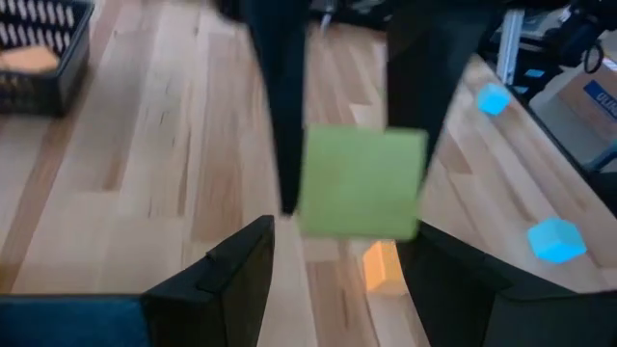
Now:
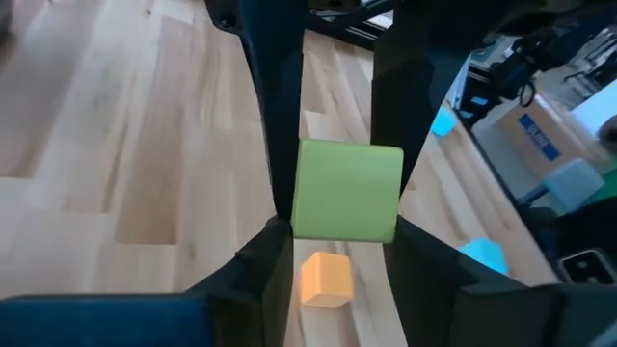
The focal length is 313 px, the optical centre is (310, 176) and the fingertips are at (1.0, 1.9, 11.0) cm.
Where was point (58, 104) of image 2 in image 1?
[131, 122]
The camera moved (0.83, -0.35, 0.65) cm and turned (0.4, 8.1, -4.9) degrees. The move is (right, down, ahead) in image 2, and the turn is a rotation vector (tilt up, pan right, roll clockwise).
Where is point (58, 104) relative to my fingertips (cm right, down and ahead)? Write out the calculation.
Match in image 1: (131, 122)
Lens distortion: small, but the point shifts too little to triangulate reliably
Estimated depth ≈ 25.1 cm
Right of the camera ≈ -20.5 cm
Down from the camera ≈ -5.8 cm
Offset = (right, down, depth) - fingertips = (-20.5, -5.8, 25.1) - (1.0, 1.9, 11.0) = (-21.5, -7.7, 14.1) cm
Between the fingers? no
